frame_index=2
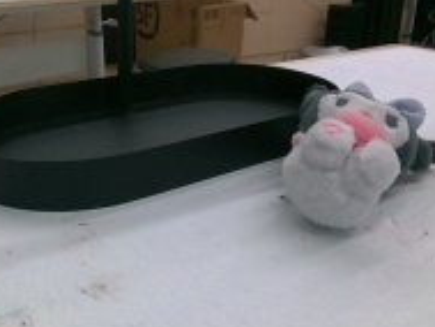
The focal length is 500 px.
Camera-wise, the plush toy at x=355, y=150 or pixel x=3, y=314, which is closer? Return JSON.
{"value": "pixel x=3, y=314"}

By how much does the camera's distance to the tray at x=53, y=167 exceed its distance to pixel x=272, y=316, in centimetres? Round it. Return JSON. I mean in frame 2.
{"value_cm": 5}

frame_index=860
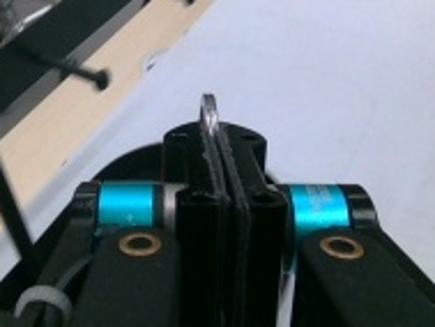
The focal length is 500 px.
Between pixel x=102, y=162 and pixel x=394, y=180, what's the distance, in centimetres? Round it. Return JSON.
{"value_cm": 23}

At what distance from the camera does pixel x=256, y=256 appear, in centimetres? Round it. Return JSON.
{"value_cm": 8}

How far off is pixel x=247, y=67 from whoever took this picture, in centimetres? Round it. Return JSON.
{"value_cm": 48}

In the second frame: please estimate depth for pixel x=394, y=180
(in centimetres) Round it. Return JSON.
{"value_cm": 40}

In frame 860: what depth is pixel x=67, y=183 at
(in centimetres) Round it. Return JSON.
{"value_cm": 39}

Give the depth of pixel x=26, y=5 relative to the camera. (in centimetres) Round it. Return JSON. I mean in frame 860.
{"value_cm": 153}

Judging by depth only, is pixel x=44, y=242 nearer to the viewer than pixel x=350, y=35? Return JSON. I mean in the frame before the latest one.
{"value": true}

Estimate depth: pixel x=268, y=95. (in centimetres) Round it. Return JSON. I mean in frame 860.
{"value_cm": 46}

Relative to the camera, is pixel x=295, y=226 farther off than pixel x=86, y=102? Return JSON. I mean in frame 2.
{"value": false}

